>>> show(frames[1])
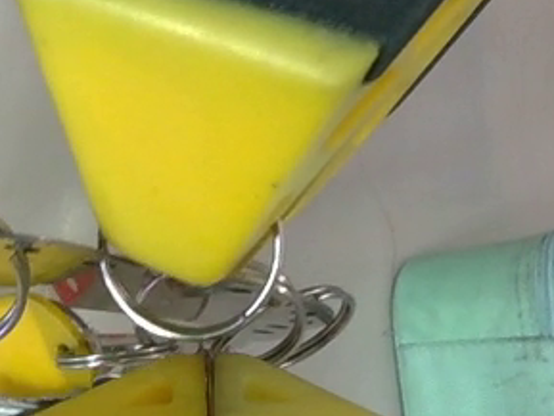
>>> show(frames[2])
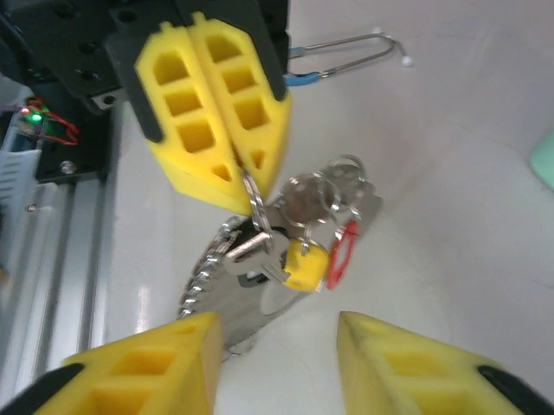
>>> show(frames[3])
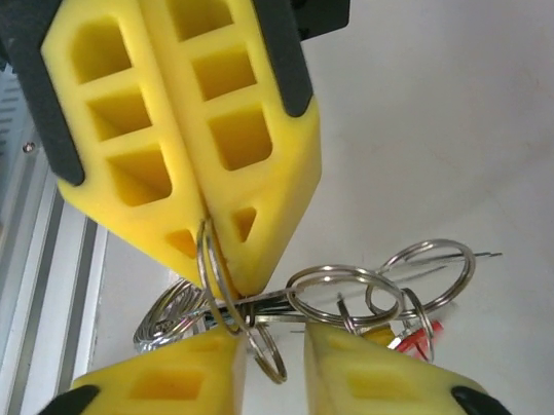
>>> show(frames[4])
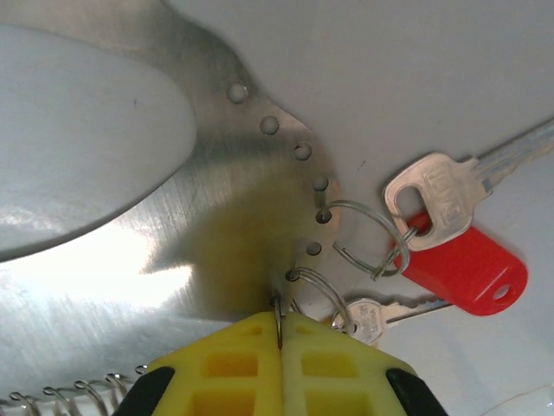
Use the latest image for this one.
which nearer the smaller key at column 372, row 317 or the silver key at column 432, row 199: silver key
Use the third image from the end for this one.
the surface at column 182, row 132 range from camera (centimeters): 11.0
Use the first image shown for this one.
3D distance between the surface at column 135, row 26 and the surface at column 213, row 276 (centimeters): 3.3
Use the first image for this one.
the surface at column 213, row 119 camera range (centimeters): 6.6
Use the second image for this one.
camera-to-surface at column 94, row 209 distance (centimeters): 32.0
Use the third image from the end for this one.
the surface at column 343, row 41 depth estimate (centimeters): 46.1
